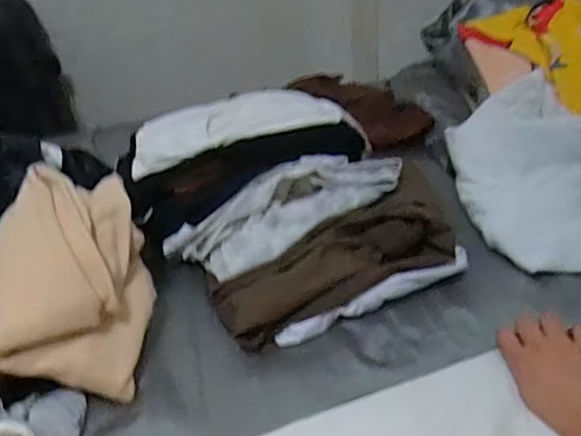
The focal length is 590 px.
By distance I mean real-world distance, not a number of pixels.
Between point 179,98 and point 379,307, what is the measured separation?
1132 mm

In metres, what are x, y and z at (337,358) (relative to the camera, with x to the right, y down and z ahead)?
(0.049, 0.147, 0.615)

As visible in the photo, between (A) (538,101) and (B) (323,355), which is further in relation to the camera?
(A) (538,101)

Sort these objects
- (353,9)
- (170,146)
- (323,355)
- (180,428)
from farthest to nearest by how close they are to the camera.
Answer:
(353,9)
(170,146)
(323,355)
(180,428)

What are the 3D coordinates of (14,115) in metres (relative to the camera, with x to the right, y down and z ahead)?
(-0.587, -0.217, 1.237)

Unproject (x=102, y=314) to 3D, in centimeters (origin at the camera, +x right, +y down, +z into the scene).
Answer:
(-18.5, 9.5, 57.8)

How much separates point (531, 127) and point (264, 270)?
39.7cm

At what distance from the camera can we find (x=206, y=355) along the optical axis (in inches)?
24.83

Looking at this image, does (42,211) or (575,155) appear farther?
(575,155)

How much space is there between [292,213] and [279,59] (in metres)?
0.916

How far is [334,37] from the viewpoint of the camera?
147.2 cm

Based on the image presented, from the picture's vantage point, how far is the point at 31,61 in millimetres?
1252

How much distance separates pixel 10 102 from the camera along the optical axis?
1.231 meters

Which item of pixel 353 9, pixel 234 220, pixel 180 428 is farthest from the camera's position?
pixel 353 9

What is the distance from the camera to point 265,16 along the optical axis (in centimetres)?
148.7

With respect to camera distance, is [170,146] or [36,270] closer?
[36,270]

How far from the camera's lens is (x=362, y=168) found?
73.3cm

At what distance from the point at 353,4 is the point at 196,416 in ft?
3.754

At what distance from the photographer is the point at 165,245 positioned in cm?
73.5

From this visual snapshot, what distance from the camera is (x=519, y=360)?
1.858ft

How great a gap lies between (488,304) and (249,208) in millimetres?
292

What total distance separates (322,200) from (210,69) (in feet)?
3.239

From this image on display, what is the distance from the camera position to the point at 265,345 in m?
0.637
